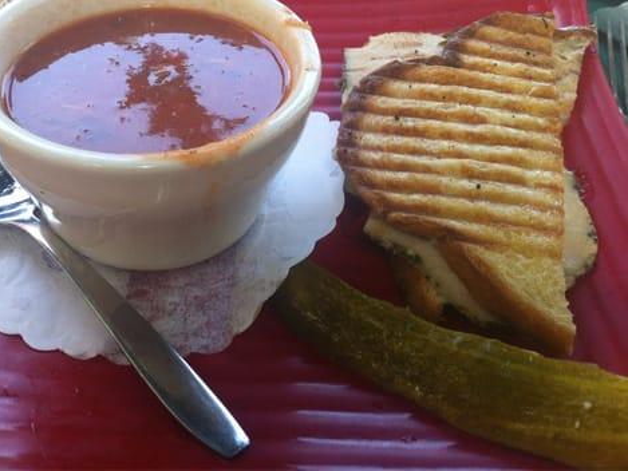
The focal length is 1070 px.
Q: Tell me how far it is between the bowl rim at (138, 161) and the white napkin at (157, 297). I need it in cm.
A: About 5.8 centimeters
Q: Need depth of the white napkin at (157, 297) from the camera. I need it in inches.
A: About 13.0 inches
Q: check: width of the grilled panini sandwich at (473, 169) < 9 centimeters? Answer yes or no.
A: Yes
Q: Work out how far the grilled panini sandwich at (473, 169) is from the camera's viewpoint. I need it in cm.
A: About 35.6 centimeters
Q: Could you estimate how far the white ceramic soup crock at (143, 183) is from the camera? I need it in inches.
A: About 11.5 inches
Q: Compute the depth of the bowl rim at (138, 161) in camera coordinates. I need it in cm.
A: About 28.9 centimeters
